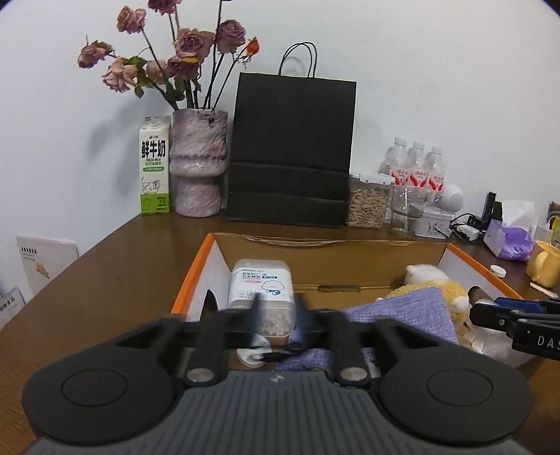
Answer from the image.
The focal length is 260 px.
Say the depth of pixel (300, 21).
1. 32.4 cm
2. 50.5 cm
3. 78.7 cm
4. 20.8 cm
2
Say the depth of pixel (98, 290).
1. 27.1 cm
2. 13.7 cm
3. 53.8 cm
1
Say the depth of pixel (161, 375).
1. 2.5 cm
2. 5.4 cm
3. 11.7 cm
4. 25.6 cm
2
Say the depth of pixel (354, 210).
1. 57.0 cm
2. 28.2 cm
1
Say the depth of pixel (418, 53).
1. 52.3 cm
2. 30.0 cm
1
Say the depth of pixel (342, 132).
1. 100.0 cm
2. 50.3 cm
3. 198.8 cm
2
